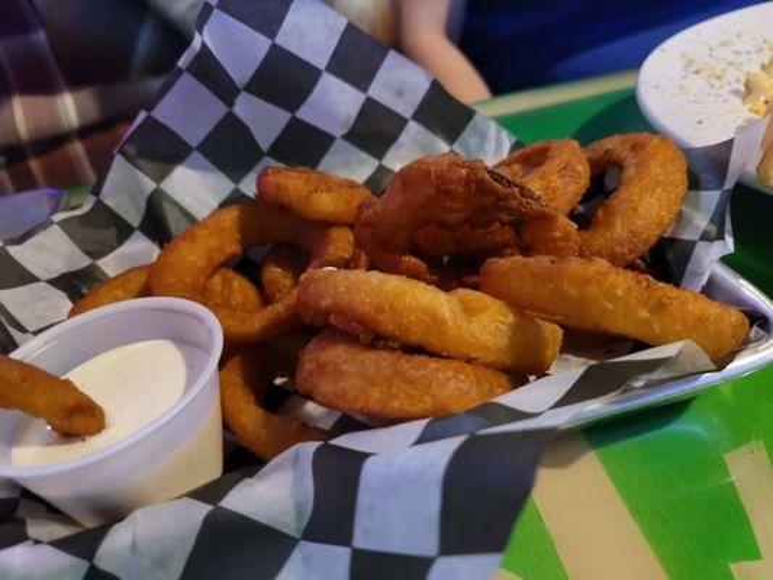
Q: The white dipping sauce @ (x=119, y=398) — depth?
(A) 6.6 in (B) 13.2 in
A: (B) 13.2 in
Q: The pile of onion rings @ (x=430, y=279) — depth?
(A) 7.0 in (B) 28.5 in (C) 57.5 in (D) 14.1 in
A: (D) 14.1 in
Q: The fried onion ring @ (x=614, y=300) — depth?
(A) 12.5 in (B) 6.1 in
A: (A) 12.5 in
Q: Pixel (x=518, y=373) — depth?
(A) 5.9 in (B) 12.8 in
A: (B) 12.8 in
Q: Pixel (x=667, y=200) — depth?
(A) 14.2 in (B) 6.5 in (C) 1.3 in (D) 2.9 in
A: (A) 14.2 in
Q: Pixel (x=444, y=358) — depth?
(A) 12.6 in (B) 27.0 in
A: (A) 12.6 in
